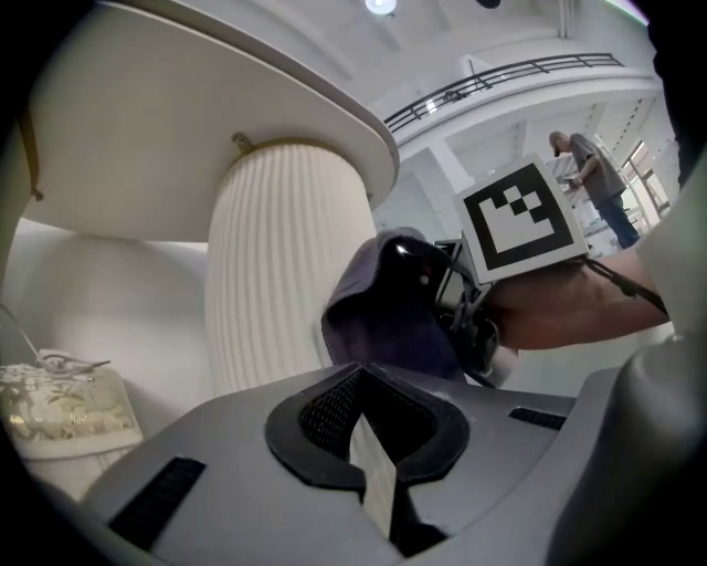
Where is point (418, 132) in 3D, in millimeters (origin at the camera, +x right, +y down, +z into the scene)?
(825, -2037, 1739)

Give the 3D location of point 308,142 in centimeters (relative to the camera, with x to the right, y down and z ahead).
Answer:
(-6.7, -19.2, 18.5)

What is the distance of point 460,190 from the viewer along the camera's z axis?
1.513 m

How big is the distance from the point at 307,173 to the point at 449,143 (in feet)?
8.432

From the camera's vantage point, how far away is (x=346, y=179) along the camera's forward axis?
209 mm

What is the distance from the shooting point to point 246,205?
0.513ft

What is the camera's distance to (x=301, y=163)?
0.568 ft

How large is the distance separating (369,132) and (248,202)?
197 millimetres

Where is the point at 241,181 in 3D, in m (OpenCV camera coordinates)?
(-0.145, -0.125, 0.165)

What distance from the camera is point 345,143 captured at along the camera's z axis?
206mm

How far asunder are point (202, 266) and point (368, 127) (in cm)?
59.8

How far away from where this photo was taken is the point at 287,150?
17.1cm

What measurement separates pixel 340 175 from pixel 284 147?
84mm

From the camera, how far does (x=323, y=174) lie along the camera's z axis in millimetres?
185

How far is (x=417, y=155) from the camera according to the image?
1.861 m

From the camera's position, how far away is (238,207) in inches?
6.22
